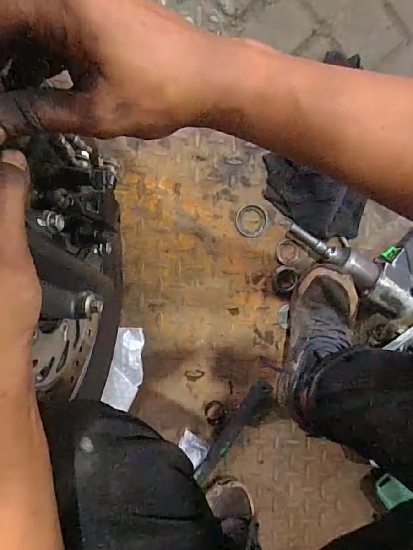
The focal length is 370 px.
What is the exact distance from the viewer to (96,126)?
192 millimetres

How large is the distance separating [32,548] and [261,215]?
522 mm

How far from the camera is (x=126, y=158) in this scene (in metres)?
0.58

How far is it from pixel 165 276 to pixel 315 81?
0.45 metres

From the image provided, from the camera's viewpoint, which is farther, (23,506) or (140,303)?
(140,303)

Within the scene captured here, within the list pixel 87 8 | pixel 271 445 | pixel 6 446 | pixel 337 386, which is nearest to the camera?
pixel 87 8

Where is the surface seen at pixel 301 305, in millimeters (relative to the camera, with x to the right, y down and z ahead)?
(150, 49, 582)

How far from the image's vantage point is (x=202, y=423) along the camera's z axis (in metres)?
0.64

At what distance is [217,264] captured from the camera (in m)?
0.62

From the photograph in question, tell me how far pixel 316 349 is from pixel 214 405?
212 millimetres

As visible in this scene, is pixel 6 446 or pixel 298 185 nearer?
pixel 6 446

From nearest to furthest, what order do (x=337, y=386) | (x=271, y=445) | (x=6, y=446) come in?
1. (x=6, y=446)
2. (x=337, y=386)
3. (x=271, y=445)

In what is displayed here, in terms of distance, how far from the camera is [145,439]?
319mm

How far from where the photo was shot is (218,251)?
2.032 feet

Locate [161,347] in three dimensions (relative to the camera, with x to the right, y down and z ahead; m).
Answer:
(-0.076, 0.124, 0.626)

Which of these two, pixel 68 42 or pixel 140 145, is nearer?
pixel 68 42

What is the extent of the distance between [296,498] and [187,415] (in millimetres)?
265

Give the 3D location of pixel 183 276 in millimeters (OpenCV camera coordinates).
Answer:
(-38, 2, 618)

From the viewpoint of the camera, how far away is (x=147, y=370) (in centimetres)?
62.6

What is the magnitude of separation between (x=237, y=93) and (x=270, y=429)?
61.1cm

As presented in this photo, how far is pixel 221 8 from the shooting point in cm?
57.3

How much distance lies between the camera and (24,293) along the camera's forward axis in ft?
0.65

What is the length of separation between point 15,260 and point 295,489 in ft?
2.24
